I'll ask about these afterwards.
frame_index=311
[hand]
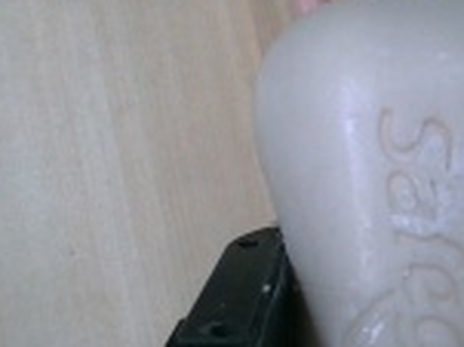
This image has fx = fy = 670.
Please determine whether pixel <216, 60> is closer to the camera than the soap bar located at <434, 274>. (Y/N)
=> N
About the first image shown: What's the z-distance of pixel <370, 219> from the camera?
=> around 6.7 centimetres
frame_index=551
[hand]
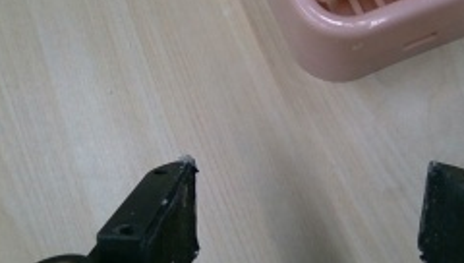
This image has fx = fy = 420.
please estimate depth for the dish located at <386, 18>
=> around 13.5 centimetres
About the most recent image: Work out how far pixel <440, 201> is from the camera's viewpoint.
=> around 8.7 centimetres
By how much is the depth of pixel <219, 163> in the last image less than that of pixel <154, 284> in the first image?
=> 2.9 centimetres
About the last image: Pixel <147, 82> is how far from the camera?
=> around 17.9 centimetres
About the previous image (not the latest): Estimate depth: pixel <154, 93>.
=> around 20.4 centimetres
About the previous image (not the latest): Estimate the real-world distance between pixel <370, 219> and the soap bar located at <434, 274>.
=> around 0.9 centimetres
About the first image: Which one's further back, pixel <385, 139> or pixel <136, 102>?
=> pixel <136, 102>
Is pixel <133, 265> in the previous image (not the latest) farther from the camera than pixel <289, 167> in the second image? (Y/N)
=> Y
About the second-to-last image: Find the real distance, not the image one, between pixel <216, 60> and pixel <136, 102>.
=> around 2.6 centimetres
